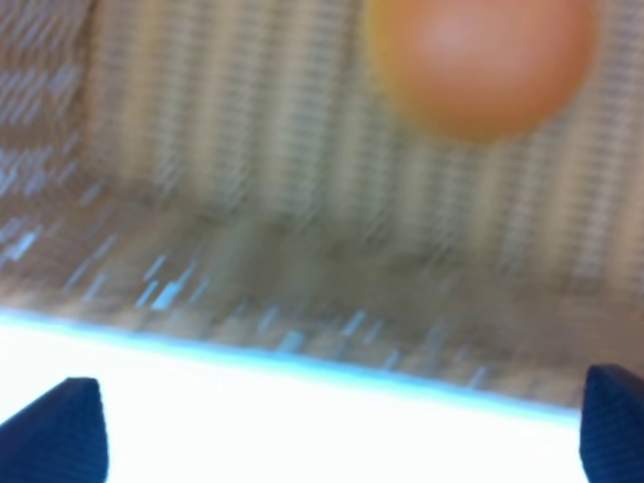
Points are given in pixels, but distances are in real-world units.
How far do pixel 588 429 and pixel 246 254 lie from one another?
0.392 feet

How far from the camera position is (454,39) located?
0.18 meters

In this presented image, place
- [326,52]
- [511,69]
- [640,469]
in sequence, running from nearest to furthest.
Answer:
[640,469]
[511,69]
[326,52]

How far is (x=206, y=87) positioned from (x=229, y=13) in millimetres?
27

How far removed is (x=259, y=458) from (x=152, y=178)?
117mm

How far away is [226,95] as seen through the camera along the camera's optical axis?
0.23 m

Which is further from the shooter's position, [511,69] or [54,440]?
[511,69]

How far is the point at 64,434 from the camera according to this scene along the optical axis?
0.336 ft

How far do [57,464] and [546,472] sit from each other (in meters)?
0.20

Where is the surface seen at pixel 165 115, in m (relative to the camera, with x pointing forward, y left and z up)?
(0.227, 0.057, 0.046)

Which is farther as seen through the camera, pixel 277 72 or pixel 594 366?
pixel 277 72

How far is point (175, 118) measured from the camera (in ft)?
0.74

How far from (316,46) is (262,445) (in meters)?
0.15

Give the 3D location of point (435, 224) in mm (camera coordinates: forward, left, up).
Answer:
(234, -43, 7)

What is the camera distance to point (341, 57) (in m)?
0.23

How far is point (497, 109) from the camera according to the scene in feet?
0.63

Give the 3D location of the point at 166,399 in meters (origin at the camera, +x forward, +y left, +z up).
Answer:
(0.243, 0.061, -0.062)

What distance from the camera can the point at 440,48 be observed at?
0.18 metres

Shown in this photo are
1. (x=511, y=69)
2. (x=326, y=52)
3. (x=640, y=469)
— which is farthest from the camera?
(x=326, y=52)

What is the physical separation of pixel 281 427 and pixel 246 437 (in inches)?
0.57

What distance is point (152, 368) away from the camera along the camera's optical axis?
242 mm

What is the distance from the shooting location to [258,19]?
0.22 metres
